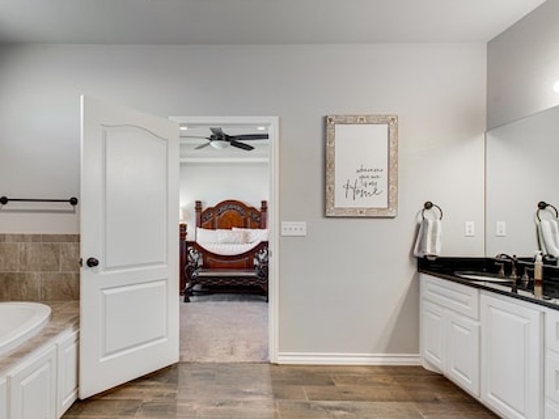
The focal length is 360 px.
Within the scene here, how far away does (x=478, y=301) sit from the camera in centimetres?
239

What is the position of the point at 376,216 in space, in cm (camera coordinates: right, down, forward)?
(77, 6, 306)

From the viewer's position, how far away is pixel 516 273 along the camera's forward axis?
9.12 ft

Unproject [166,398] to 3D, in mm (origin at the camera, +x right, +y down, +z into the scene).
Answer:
(-759, 1267, 2261)

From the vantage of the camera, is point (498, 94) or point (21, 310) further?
point (498, 94)

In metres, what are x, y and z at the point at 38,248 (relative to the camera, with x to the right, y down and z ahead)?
(-1.98, 0.32, 2.65)

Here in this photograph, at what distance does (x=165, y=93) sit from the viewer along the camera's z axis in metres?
2.87

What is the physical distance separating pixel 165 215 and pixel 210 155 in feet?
14.4

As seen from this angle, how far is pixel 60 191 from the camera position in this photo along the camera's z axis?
271cm

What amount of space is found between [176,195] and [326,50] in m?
1.73

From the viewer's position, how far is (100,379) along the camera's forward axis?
2.23 m

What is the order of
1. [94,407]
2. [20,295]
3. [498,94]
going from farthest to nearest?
[498,94], [20,295], [94,407]

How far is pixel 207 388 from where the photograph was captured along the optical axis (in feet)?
7.99

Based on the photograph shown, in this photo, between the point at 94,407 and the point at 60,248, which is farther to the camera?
the point at 60,248

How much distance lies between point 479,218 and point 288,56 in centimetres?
205

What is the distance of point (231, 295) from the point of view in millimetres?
5365

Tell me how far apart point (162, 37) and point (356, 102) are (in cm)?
166

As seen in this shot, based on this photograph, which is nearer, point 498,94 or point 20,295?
point 20,295

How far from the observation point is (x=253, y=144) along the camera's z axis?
640 centimetres

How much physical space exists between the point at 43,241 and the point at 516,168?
145 inches

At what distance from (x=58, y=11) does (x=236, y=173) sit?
521 cm

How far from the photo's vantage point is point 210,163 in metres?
7.34

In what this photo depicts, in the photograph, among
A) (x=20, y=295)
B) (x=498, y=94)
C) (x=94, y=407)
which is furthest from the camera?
(x=498, y=94)
